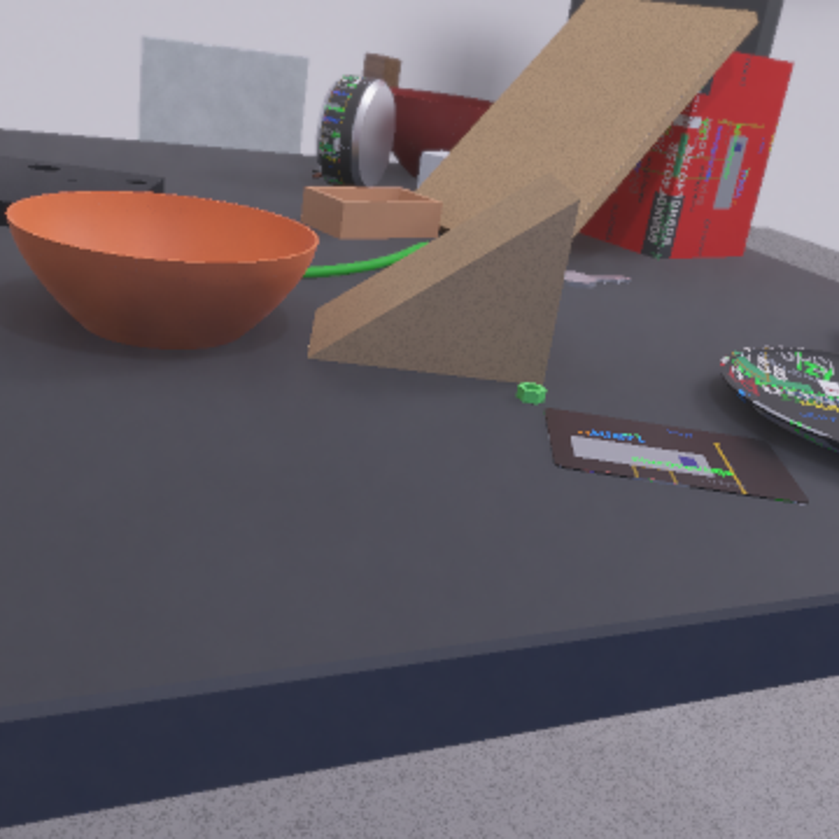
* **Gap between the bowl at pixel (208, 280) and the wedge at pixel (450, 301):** 0.8 inches
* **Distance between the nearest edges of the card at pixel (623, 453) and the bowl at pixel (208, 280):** 4.3 inches
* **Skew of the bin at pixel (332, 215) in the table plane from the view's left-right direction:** 38°
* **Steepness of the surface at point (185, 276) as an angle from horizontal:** 73°
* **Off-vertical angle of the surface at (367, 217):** 0°
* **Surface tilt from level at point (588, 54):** 47°
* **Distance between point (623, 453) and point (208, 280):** 6.2 inches
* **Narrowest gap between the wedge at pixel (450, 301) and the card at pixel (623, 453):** 1.1 inches
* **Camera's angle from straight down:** 68°
